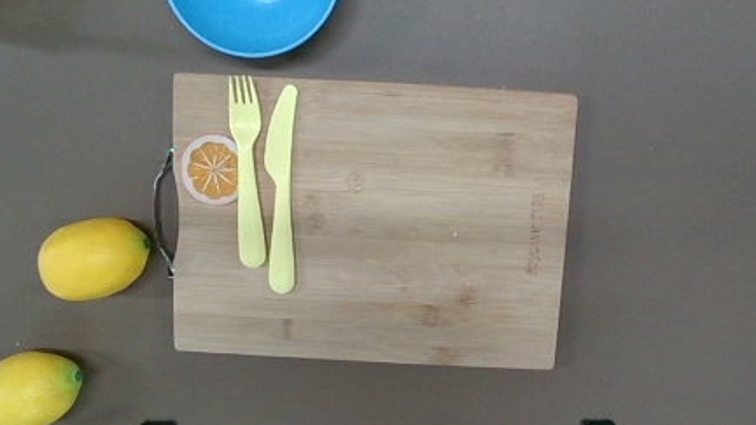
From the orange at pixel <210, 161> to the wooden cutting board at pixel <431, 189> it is 182 mm.
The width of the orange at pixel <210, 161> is 47 mm.
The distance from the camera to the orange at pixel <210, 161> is 554 mm.
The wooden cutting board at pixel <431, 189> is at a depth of 563 mm.
